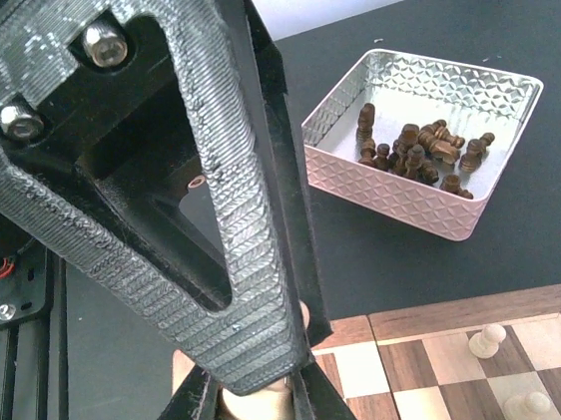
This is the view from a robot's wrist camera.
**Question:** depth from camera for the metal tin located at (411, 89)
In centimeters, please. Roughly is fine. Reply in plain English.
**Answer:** Seen from the camera, the metal tin located at (411, 89) lies at a depth of 44 cm.

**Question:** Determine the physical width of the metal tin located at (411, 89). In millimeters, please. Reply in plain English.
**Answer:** The real width of the metal tin located at (411, 89) is roughly 181 mm.

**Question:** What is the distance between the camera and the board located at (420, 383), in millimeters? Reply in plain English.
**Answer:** From where the picture was taken, the board located at (420, 383) is about 245 mm away.

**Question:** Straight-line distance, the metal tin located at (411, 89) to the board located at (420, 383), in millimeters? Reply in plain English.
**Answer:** The distance of the metal tin located at (411, 89) from the board located at (420, 383) is about 332 mm.

